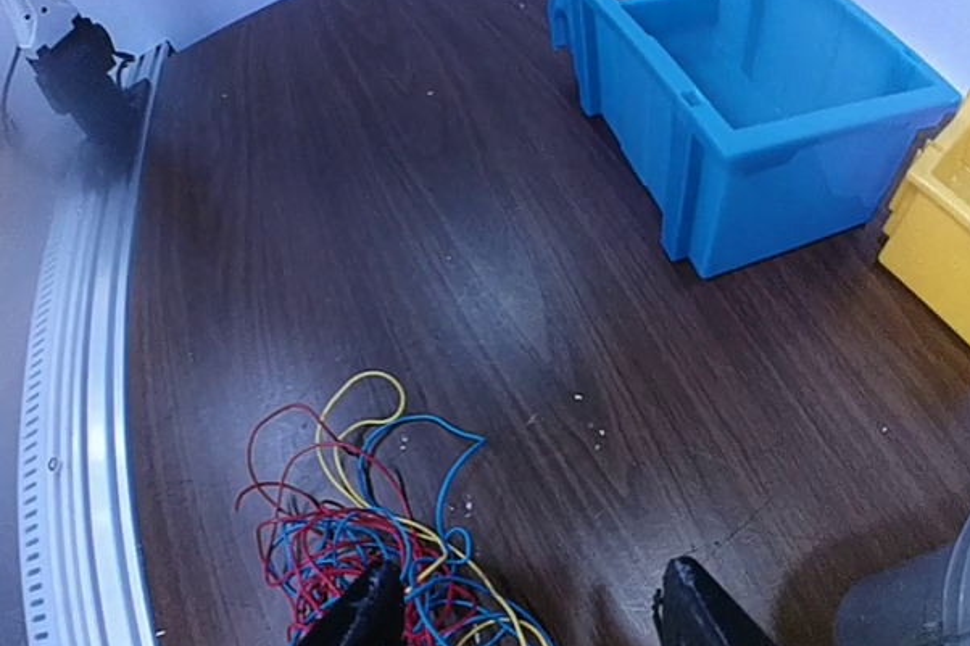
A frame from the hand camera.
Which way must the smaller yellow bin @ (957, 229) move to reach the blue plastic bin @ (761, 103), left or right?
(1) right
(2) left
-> (2) left
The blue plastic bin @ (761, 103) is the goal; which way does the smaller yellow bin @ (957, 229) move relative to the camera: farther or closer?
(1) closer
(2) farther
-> (2) farther
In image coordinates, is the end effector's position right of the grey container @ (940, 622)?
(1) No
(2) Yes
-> (1) No
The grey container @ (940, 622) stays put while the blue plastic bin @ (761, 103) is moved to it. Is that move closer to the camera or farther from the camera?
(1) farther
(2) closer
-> (2) closer
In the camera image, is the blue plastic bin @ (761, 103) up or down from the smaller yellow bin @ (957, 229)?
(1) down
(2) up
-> (2) up
